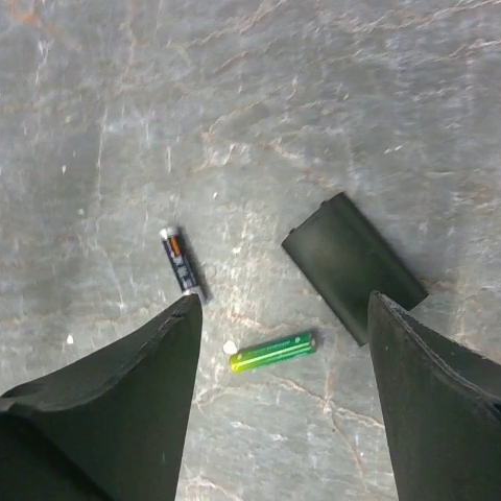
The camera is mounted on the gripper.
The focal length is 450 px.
Q1. How far forward until the jaws are level with the dark battery at (171, 235) (cm)? A rough figure will do. Just the number.
A1. 7

Q2. Along the gripper's pointing direction, how far is the fingertip plane from the bright green battery at (272, 352) (cm)? A rough figure will do. Just the number.
A2. 2

Q3. What's the lateral misalignment of the dark battery at (171, 235) relative to the jaws (cm)? A rough figure will do. Just the number. Use signs: + is right.
A3. -6

